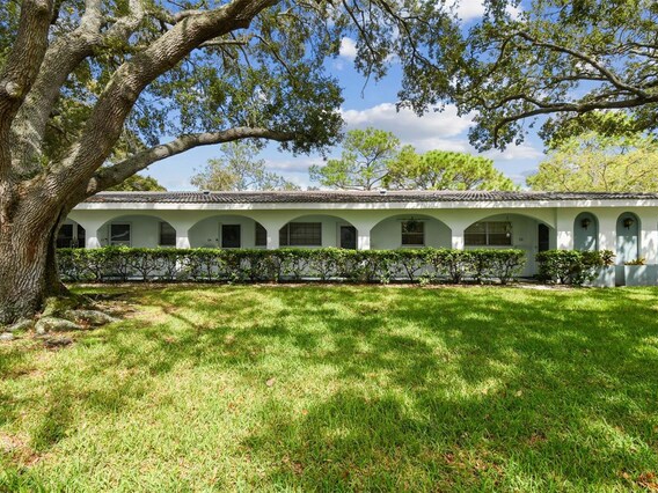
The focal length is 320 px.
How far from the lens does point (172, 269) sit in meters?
11.7

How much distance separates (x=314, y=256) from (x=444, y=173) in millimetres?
22085

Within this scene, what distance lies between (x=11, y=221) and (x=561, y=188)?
127 feet

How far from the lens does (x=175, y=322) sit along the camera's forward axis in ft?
20.6

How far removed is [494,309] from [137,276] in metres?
11.8

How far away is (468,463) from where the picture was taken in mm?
2345

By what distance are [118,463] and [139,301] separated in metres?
6.88

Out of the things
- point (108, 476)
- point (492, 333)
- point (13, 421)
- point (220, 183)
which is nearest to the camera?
point (108, 476)

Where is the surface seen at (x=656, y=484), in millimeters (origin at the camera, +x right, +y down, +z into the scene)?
(2159, 1570, 2145)

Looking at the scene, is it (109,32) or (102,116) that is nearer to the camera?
(102,116)

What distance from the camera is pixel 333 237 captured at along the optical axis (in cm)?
1414

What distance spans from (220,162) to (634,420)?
43.3 meters

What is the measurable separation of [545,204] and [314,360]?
11.3 meters

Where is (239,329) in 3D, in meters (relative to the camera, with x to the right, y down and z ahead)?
(-1.61, 1.49, 5.82)

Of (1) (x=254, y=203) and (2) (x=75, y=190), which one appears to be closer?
(2) (x=75, y=190)

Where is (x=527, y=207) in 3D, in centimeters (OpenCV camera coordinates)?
(740, -144, 1208)

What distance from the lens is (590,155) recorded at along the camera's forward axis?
95.3ft

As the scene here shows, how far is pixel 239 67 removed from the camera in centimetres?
1098

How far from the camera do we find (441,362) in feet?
13.7

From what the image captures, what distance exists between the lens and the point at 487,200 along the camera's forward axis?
11798mm

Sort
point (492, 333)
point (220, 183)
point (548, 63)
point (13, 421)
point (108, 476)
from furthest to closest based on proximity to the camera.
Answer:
1. point (220, 183)
2. point (548, 63)
3. point (492, 333)
4. point (13, 421)
5. point (108, 476)

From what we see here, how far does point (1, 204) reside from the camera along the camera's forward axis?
5554 millimetres

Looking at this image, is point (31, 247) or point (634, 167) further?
point (634, 167)
